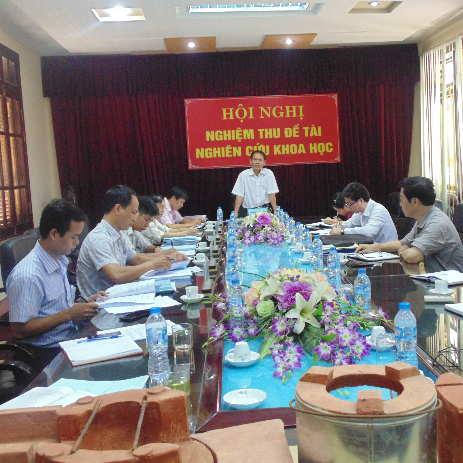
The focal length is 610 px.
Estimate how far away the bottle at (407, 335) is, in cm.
178.8
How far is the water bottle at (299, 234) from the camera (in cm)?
474.7
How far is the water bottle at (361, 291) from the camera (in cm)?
242.2
